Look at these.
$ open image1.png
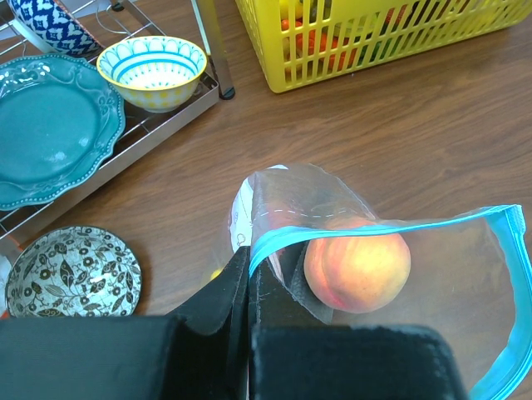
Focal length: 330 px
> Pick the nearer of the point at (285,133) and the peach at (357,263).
The peach at (357,263)
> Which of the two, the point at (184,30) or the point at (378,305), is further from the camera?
The point at (184,30)
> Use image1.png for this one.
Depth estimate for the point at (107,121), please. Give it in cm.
37.6 cm
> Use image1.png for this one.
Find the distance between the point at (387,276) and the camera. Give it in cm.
22.3 cm
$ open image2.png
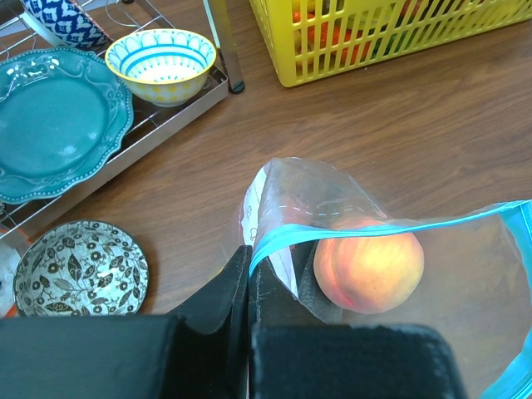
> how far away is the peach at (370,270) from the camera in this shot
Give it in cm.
21.9 cm
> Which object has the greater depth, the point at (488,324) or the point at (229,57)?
The point at (229,57)
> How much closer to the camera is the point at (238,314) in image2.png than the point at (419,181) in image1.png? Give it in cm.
31.3 cm
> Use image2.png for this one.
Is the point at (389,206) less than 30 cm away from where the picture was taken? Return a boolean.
False
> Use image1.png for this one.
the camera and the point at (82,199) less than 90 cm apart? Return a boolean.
True
